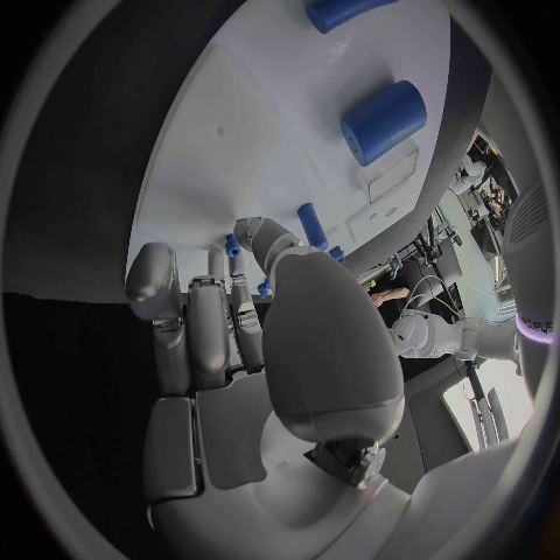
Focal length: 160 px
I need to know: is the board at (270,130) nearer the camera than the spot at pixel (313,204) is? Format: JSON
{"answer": true}
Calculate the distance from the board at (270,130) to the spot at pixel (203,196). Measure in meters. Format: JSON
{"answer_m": 0.054}
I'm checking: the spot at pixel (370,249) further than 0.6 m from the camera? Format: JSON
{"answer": false}
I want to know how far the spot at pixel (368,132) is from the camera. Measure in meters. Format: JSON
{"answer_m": 0.073}
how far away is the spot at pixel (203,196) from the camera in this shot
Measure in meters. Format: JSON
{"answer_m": 0.093}
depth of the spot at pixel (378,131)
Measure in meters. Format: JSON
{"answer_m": 0.071}
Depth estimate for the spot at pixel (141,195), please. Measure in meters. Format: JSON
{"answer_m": 0.073}
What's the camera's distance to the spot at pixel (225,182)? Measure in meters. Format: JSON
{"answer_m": 0.092}
